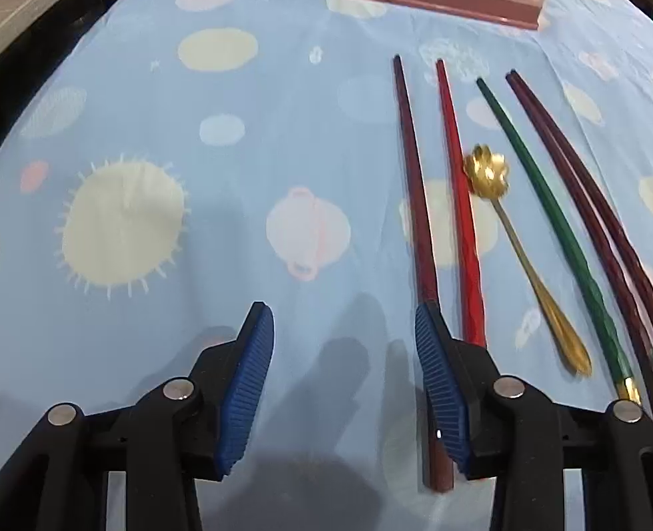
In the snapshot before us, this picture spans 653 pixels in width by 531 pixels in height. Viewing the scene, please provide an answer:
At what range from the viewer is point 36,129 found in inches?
7.44

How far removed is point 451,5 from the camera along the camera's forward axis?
0.912ft

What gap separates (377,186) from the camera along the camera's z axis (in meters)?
0.184

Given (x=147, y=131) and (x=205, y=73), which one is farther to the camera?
(x=205, y=73)

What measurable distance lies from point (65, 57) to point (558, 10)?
478 millimetres

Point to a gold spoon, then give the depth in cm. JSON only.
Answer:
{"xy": [514, 251], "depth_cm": 17.2}

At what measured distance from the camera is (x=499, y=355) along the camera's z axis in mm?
147

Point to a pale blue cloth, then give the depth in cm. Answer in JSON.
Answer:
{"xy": [155, 117], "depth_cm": 19.6}

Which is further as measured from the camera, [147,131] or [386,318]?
[147,131]

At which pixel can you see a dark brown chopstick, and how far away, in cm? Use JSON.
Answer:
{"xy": [411, 197], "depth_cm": 18.2}

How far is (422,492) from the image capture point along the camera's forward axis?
4.79 inches

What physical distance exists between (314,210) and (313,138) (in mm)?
45

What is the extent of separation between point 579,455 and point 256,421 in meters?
0.099

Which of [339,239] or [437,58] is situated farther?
[437,58]

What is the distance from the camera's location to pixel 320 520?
11.6 cm

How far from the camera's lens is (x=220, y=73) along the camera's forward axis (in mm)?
217

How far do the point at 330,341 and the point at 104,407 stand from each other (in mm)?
87

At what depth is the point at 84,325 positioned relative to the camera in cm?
14.1

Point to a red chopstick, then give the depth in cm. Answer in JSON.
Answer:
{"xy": [458, 197], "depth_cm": 18.2}

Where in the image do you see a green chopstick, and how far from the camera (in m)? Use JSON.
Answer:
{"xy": [561, 223], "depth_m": 0.176}

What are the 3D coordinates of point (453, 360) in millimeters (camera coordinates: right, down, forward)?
(29, 23, 91)

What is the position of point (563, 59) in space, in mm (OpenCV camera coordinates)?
(196, -162, 264)
